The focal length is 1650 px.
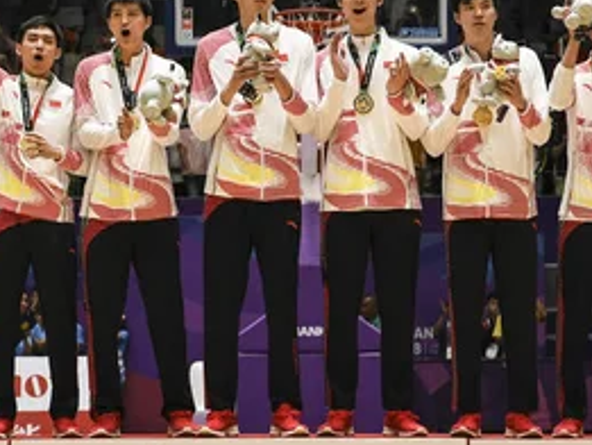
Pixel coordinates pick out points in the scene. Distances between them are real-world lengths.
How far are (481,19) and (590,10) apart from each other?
56cm

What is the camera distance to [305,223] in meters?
9.07

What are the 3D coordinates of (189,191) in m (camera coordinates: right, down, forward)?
(-0.87, -0.25, 13.45)

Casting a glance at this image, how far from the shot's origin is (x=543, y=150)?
43.1ft

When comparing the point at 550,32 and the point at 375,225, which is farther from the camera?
the point at 550,32

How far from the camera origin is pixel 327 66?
723 centimetres

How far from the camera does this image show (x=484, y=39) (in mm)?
7422

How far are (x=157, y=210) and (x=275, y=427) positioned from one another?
1087 mm

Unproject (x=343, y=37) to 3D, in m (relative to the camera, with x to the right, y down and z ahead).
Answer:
(0.21, -0.81, 7.27)

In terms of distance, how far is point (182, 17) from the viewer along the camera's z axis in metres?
9.05

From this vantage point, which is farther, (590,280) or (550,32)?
(550,32)

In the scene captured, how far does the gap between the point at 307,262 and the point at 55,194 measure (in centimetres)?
209

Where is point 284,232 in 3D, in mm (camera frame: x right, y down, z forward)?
(-50, 44, 7235)

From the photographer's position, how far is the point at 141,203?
23.8 ft

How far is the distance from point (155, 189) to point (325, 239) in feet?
2.56

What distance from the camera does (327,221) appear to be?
7.29m

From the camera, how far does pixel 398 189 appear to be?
7.20m

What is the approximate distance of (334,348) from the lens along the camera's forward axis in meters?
7.24

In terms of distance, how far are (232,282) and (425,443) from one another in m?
1.08

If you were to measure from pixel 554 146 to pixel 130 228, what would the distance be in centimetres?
678
